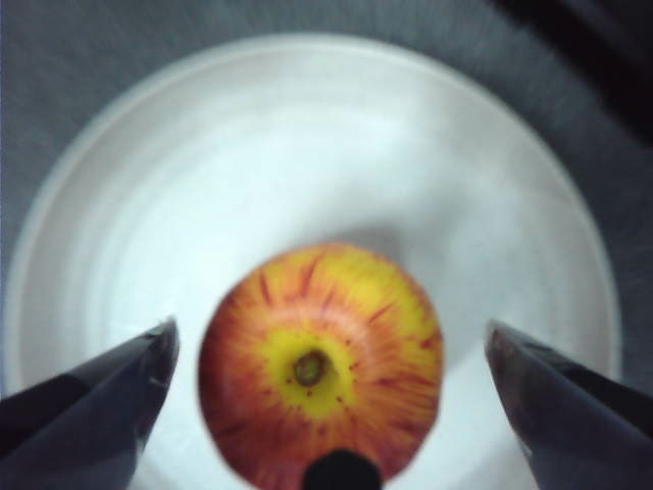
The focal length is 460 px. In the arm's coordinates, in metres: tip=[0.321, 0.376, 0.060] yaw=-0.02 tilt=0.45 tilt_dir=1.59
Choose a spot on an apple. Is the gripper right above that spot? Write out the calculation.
Apple: at (320, 356)
Going straight down, the gripper lands at: (334, 332)
Error right in the picture ~ -0.003 m
Error up in the picture ~ -0.003 m
Picture right, in the arm's axes = (cos(yaw), sin(yaw)) = (cos(-0.02), sin(-0.02)) = (1.000, -0.020)
Picture up, in the arm's axes = (-sin(yaw), cos(yaw)) = (0.020, 1.000)
Move = error right * picture right + error up * picture up = -0.003 * (1.000, -0.020) + (-0.003) * (0.020, 1.000) = (-0.003, -0.003) m
Target = tip + move = (0.321, 0.376) + (-0.003, -0.003) = (0.318, 0.373) m
Distance to move = sqrt((-0.003)**2 + (-0.003)**2) = 0.004 m
Lined up (within 0.02 m)? 0.004 < 0.02, so yes
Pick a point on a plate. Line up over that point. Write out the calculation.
Plate: at (263, 147)
Going straight down, the gripper lands at: (334, 332)
Error right in the picture ~ -0.027 m
Error up in the picture ~ 0.063 m
Picture right, in the arm's axes = (cos(yaw), sin(yaw)) = (cos(-0.02), sin(-0.02)) = (1.000, -0.020)
Picture up, in the arm's axes = (-sin(yaw), cos(yaw)) = (0.020, 1.000)
Move = error right * picture right + error up * picture up = -0.027 * (1.000, -0.020) + 0.063 * (0.020, 1.000) = (-0.026, 0.064) m
Target = tip + move = (0.321, 0.376) + (-0.026, 0.064) = (0.295, 0.440) m
Distance to move = sqrt((-0.026)**2 + 0.064**2) = 0.069 m
Lined up to begin with (within 0.02 m)? 0.069 >= 0.02, so no
